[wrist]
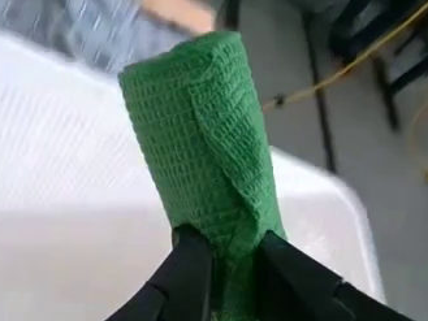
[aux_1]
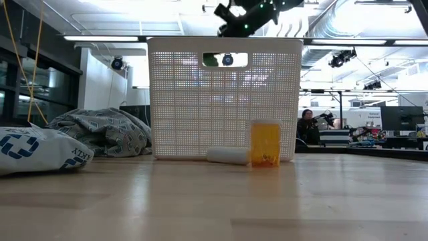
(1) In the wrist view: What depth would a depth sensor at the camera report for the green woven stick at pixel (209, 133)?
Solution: 0.09 m
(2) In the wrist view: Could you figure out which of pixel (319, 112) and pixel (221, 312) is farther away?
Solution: pixel (319, 112)
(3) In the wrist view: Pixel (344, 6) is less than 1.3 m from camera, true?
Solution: nope
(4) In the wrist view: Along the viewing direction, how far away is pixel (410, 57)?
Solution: 3.34 m
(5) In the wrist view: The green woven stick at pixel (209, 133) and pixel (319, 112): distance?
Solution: 2.46 m
